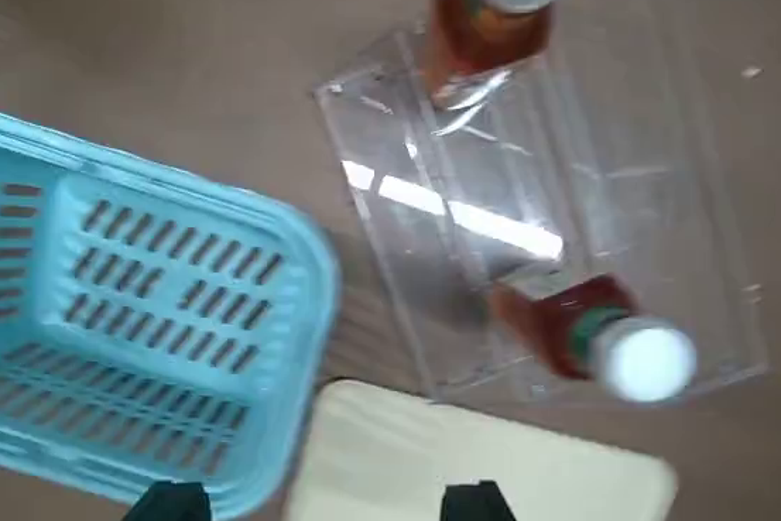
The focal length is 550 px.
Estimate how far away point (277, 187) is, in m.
0.521
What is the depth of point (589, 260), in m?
0.526
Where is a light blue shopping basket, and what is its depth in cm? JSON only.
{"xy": [120, 314], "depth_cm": 54.7}
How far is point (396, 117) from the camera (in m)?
0.505
